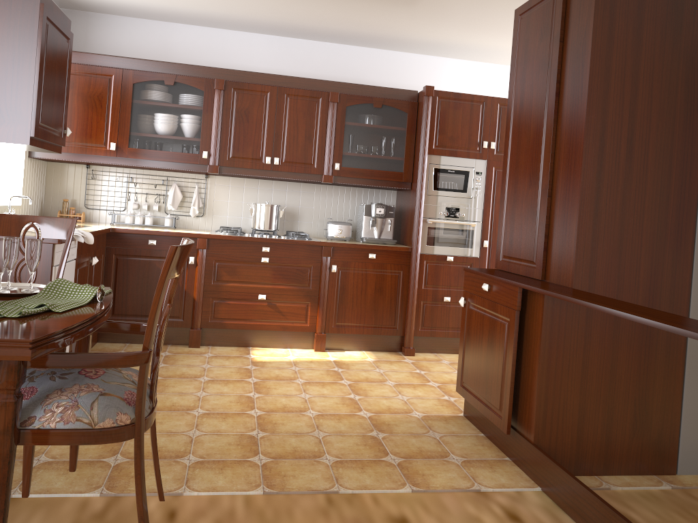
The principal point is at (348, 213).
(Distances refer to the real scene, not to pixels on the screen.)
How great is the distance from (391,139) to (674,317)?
3019mm

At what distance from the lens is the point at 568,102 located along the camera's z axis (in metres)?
2.68

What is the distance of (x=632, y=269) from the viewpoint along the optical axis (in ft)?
8.50

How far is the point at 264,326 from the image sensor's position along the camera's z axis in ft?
14.4

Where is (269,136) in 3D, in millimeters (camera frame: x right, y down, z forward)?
(-593, -574, 4499)

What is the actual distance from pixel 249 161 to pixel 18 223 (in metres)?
2.22

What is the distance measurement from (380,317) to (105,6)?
3.12 m

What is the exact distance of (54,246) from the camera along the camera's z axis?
9.77ft

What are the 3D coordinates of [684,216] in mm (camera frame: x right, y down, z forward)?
(1467, 13, 2633)

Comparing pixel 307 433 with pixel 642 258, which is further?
pixel 307 433

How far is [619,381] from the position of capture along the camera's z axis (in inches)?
102

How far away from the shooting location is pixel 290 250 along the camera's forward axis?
442cm

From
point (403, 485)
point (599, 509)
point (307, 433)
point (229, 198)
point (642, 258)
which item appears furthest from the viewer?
point (229, 198)

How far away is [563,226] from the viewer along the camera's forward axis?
2648 millimetres

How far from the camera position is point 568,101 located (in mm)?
2684

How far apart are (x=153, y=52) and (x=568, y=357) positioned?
3835 mm

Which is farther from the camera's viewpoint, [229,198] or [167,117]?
[229,198]

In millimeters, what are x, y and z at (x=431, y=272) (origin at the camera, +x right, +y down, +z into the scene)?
(636, 456, 4625)

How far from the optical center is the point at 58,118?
3.31 metres

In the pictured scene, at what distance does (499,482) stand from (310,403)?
1150mm

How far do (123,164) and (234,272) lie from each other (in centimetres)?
111

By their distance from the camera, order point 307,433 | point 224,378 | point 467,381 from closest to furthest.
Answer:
1. point 307,433
2. point 467,381
3. point 224,378

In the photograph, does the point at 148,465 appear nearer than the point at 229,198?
Yes
